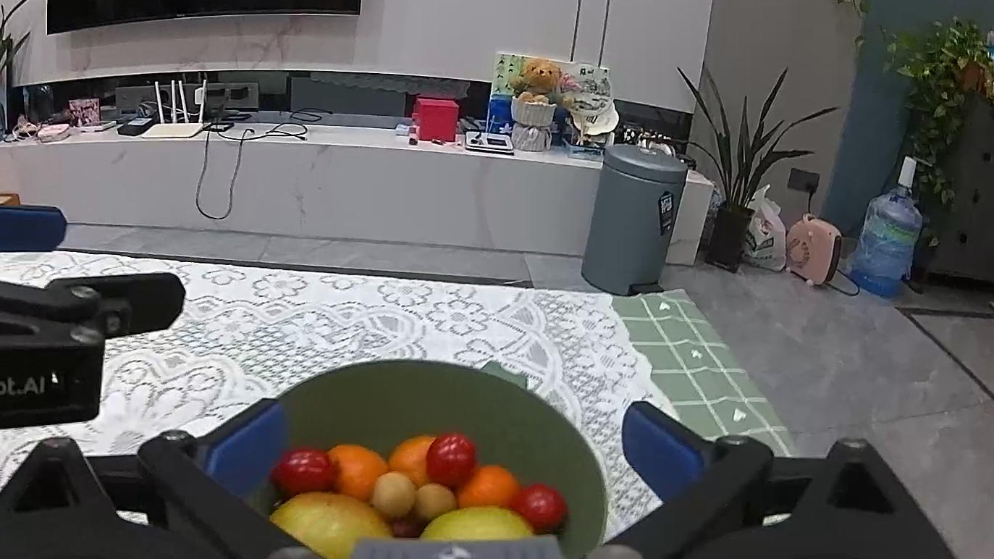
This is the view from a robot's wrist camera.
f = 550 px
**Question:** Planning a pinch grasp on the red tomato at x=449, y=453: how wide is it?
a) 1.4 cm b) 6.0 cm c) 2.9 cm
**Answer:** c

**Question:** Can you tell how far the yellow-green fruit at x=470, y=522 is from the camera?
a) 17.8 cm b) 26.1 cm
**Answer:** b

